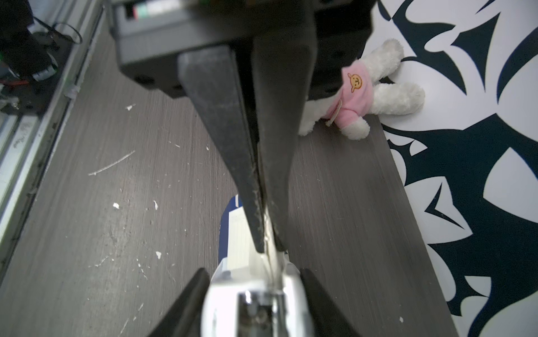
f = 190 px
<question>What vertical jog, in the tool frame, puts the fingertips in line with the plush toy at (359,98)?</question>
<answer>up 3.4 cm</answer>
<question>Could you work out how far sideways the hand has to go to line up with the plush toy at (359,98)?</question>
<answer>right 21.6 cm</answer>
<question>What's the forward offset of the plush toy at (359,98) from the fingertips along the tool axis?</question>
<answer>37.2 cm</answer>
